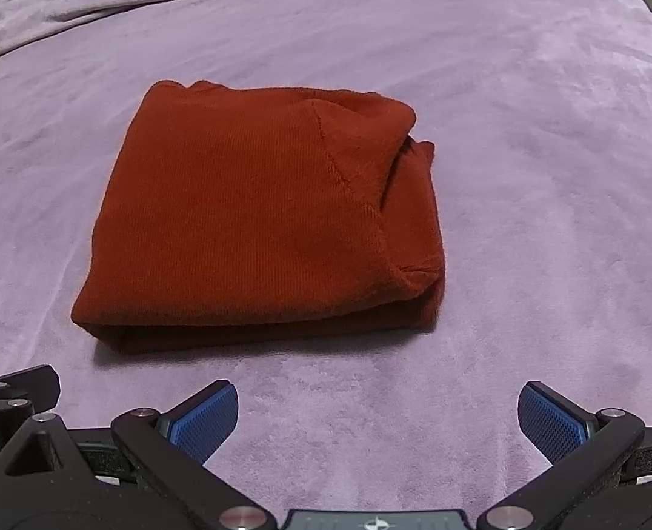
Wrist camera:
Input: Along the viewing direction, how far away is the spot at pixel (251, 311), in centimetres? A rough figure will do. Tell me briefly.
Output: The z-distance from the camera to the spot at pixel (251, 311) is 29cm.
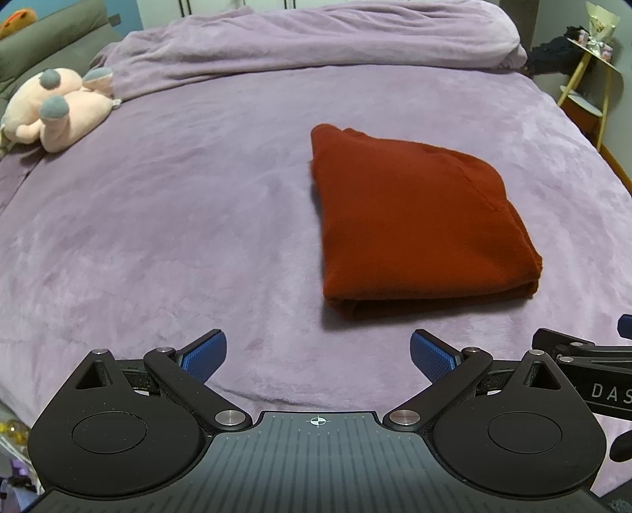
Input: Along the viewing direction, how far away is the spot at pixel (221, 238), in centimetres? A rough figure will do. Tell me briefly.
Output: The z-distance from the camera to the spot at pixel (221, 238) is 33cm.
